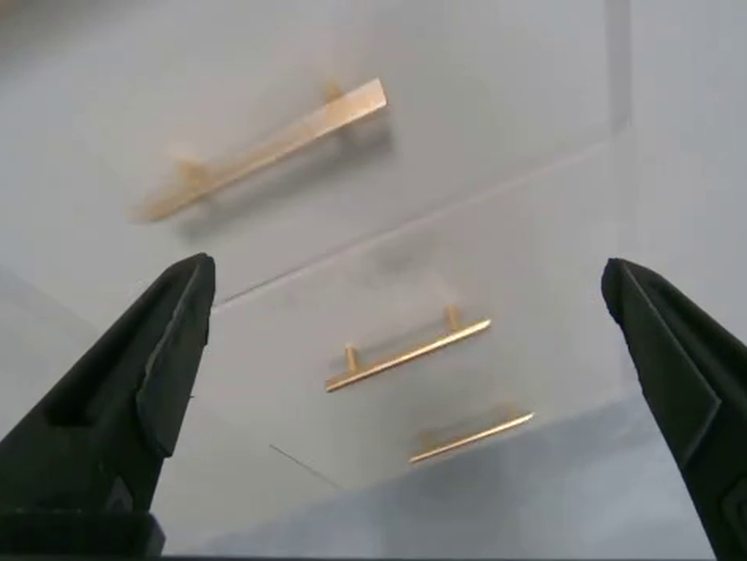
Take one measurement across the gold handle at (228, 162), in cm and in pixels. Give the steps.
Physical span ≈ 16.3 cm
Edge pixels: (139, 207), (381, 86)
Apparent span = √((381 − 139)² + (207 − 86)²) = 271 px
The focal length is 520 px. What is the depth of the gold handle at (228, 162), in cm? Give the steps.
Distance = focal length × physical span ÷ apparent span = 520 × 16.3 ÷ 271 = 31.3 cm
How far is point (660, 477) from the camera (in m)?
0.689
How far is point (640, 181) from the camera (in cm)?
39.1
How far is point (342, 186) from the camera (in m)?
0.335
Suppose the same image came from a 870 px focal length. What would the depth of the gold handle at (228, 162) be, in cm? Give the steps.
Distance = focal length × physical span ÷ apparent span = 870 × 16.3 ÷ 271 = 52.3 cm
